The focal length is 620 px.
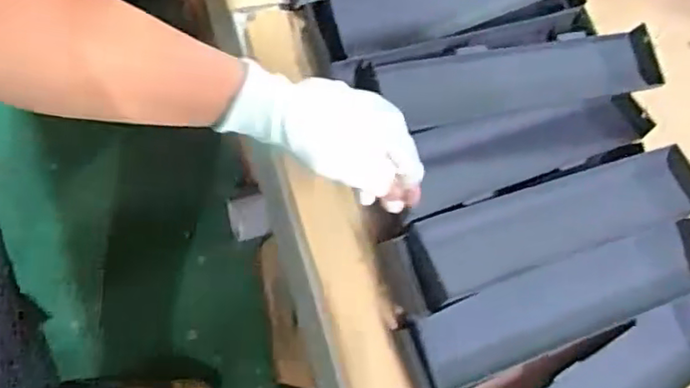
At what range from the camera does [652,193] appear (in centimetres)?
66.0

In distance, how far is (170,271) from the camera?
4.144 ft

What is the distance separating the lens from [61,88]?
34.8 cm

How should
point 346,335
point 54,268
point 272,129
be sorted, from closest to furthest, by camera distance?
point 272,129 < point 346,335 < point 54,268

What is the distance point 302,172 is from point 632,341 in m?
0.38

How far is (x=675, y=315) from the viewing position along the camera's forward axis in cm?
65.3

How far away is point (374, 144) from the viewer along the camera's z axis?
433mm

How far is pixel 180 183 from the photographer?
1276 millimetres

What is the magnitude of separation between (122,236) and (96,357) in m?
0.24

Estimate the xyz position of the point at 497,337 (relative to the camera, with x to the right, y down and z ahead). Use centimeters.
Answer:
(14.5, 13.7, 59.4)

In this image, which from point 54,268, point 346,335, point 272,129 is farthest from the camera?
point 54,268

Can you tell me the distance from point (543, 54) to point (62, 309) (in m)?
1.00

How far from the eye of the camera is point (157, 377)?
3.942ft

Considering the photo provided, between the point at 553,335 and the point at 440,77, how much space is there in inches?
10.97

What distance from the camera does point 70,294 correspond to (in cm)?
121.1

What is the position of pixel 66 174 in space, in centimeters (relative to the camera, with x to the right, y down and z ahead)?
(-56.2, -4.0, 123.2)

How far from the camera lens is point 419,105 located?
59.7 cm

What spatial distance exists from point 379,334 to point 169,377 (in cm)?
75.2

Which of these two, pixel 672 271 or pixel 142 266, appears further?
pixel 142 266

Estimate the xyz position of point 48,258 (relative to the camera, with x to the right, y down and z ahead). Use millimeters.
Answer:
(-589, 128, 1213)

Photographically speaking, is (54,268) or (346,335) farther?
(54,268)

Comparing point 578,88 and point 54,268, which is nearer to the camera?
point 578,88

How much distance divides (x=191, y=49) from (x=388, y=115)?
0.14 m
